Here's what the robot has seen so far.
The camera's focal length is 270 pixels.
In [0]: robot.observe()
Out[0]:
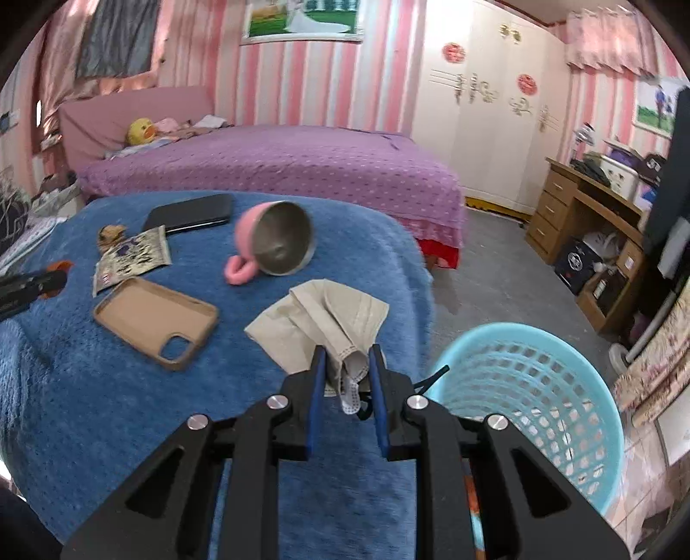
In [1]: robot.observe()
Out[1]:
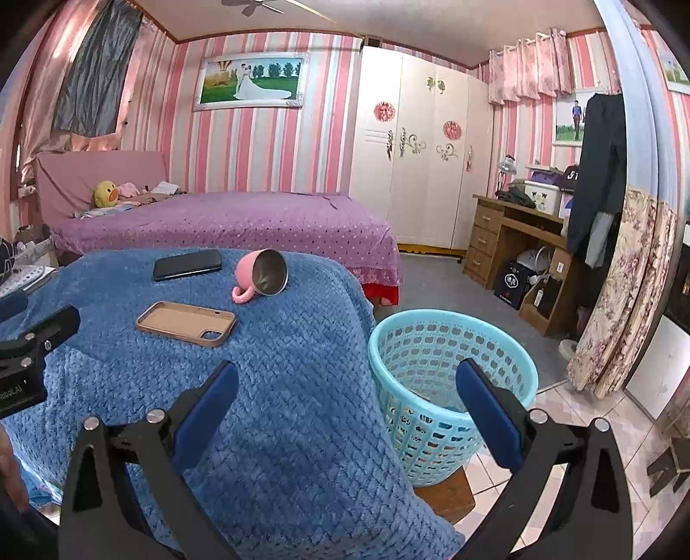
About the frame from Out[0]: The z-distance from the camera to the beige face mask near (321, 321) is 14 centimetres.
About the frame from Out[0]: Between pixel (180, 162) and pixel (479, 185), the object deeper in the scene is pixel (479, 185).
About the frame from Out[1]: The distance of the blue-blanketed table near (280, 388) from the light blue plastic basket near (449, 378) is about 34 centimetres.
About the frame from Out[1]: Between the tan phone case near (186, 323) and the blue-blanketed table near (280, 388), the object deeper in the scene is the tan phone case.
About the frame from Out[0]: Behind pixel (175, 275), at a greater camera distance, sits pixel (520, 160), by 166 centimetres.
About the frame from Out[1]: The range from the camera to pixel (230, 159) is 262 centimetres.
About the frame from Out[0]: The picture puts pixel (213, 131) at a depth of 189 centimetres.
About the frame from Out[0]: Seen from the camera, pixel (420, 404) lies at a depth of 7 centimetres.
